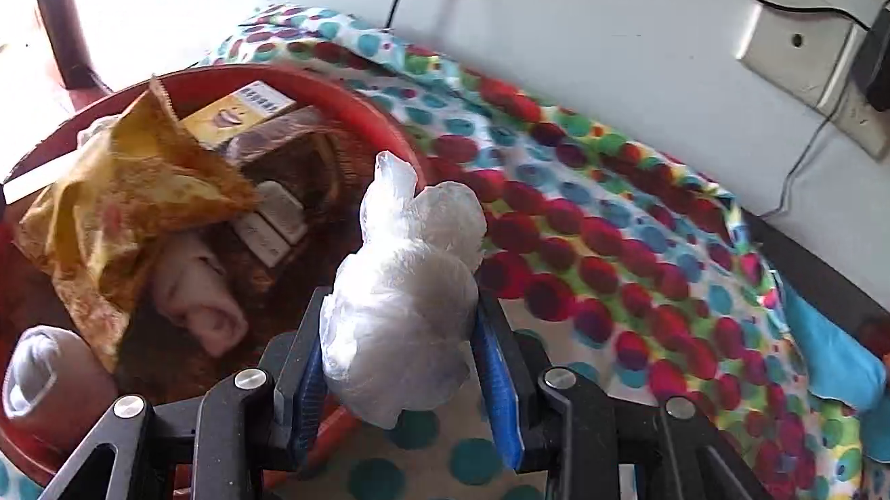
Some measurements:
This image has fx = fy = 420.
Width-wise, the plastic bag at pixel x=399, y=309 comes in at 4 cm.
